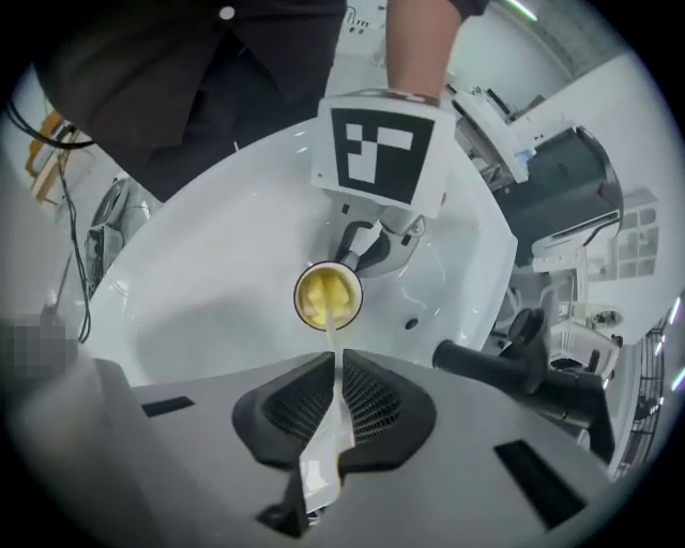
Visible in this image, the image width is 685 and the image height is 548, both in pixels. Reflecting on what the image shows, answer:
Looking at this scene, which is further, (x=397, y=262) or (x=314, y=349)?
(x=314, y=349)

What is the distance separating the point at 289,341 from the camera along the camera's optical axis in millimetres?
210

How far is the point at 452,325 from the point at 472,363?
0.059 meters

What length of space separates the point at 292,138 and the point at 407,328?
0.851ft

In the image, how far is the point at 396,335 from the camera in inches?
7.42

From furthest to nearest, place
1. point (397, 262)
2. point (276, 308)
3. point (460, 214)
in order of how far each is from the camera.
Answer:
point (460, 214)
point (276, 308)
point (397, 262)

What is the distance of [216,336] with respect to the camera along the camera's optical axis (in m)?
0.168

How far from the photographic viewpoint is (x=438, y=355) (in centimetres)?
16.0

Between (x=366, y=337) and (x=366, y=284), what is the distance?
9.0cm

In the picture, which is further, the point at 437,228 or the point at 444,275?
the point at 437,228

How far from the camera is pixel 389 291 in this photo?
0.266m

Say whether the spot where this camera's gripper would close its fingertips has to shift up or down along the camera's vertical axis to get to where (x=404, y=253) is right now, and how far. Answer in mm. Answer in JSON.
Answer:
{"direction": "up", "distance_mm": 70}

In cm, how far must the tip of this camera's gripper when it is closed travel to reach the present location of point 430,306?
14.7

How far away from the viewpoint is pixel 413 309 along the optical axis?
0.204 metres

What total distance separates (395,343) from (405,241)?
12.2 cm

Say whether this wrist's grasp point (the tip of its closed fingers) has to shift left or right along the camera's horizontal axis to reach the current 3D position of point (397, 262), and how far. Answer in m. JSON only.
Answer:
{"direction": "right", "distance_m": 0.063}

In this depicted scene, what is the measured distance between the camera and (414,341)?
0.549ft

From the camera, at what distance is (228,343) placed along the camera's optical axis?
176 millimetres

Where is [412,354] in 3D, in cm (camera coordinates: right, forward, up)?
(8.0, 16.2, -9.4)

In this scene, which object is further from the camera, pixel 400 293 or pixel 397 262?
pixel 400 293

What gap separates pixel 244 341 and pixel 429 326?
235mm

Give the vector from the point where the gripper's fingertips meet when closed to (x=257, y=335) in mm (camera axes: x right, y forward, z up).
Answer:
(-106, 89, -34)

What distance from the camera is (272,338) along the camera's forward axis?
202mm

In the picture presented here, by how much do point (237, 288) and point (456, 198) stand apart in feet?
1.262

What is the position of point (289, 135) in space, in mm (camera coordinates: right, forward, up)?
(-56, 142, 149)

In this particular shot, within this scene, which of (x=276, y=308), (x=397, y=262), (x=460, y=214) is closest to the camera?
(x=397, y=262)

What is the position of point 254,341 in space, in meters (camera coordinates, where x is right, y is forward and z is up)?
(-0.117, 0.193, -0.095)
